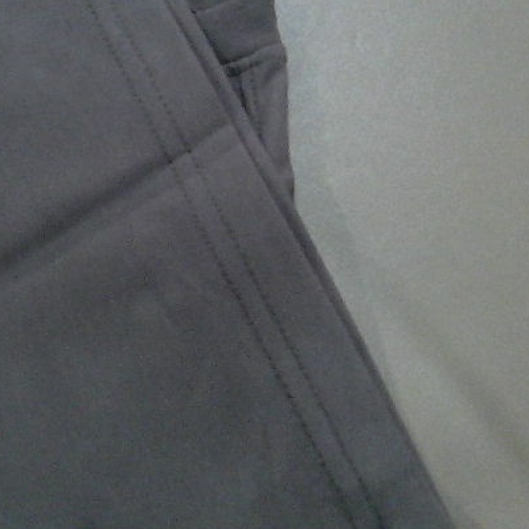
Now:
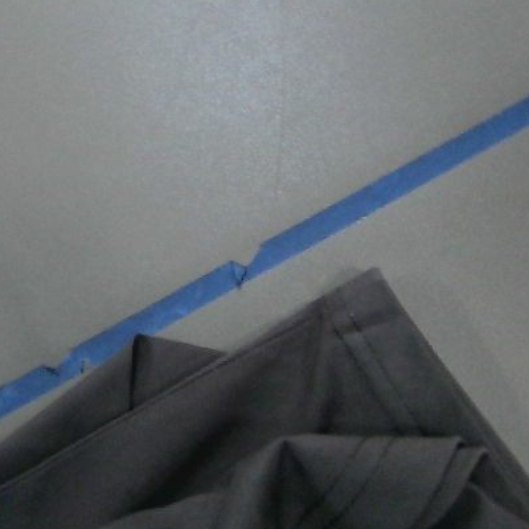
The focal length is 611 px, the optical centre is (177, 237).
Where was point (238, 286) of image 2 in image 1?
out of view
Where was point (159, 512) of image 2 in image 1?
out of view
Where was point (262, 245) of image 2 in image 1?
out of view
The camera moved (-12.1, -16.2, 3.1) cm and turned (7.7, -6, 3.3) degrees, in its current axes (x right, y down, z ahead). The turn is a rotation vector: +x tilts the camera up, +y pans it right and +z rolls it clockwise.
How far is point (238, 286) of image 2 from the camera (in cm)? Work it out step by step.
Match in image 1: out of view, so can't triangulate
Estimated depth ≈ 22.2 cm
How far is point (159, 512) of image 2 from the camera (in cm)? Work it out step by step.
Match in image 1: out of view, so can't triangulate
Estimated depth ≈ 19.5 cm
